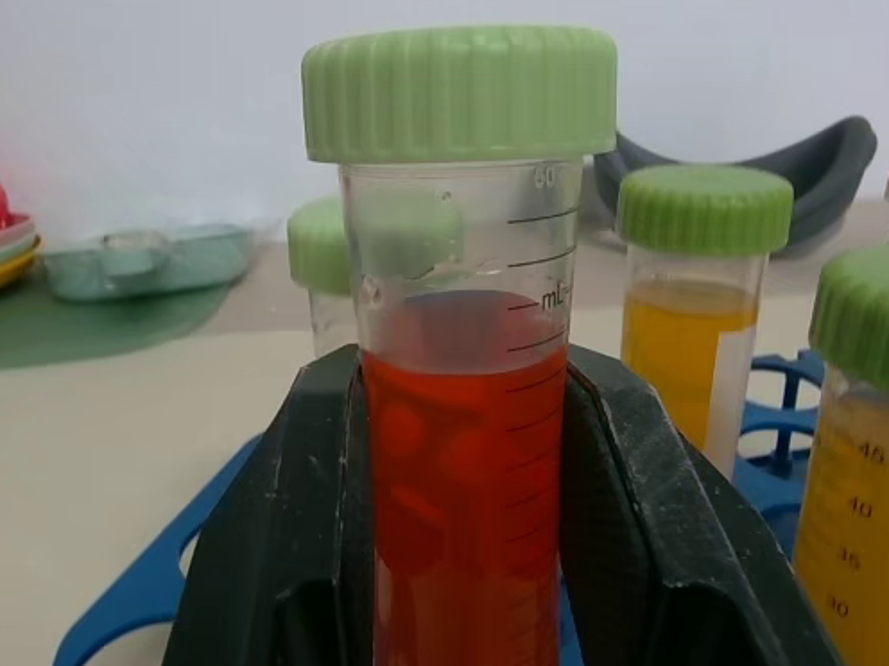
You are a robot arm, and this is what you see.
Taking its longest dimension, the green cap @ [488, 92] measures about 0.03 metres.
